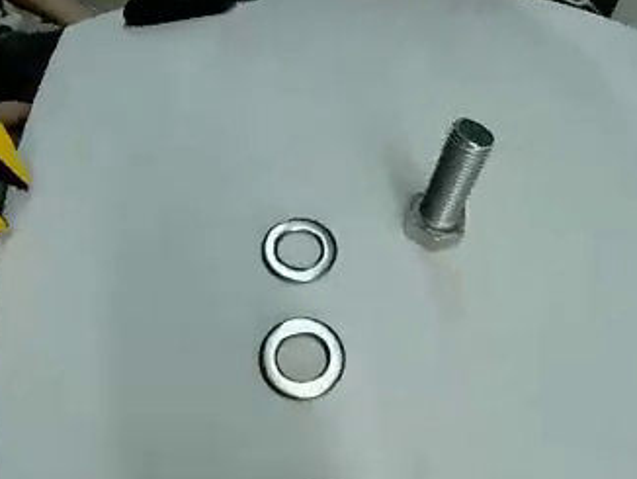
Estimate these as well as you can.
Depth-wise, which is further back, the point at (616, 309) or the point at (575, 22)? Answer: the point at (575, 22)
What's the distance to the white worktop located at (596, 362) from the camera position? Answer: 17.1cm
Check: the point at (237, 352) nearer than 7cm to camera? (yes/no) Answer: no
